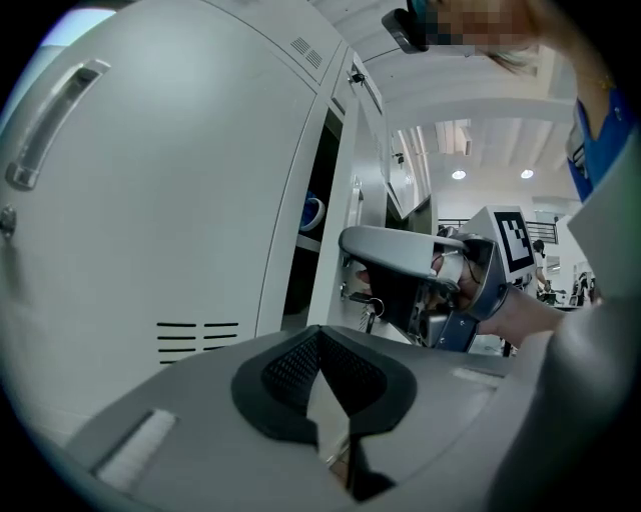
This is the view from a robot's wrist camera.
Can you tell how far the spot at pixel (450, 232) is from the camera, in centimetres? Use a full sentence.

The distance between the lens and the spot at pixel (450, 232) is 14.2 centimetres.

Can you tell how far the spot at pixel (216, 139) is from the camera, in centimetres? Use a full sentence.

The distance between the lens and the spot at pixel (216, 139) is 9.1 centimetres.

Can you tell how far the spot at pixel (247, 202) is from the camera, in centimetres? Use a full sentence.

The distance between the lens and the spot at pixel (247, 202) is 12.0 centimetres.

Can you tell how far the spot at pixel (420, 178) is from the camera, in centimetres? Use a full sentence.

The distance between the lens and the spot at pixel (420, 178) is 474.9 centimetres.

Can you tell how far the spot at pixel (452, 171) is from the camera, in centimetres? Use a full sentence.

The distance between the lens and the spot at pixel (452, 171) is 411.5 centimetres.

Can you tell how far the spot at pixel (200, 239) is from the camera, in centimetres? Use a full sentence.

The distance between the lens and the spot at pixel (200, 239) is 9.4 centimetres.

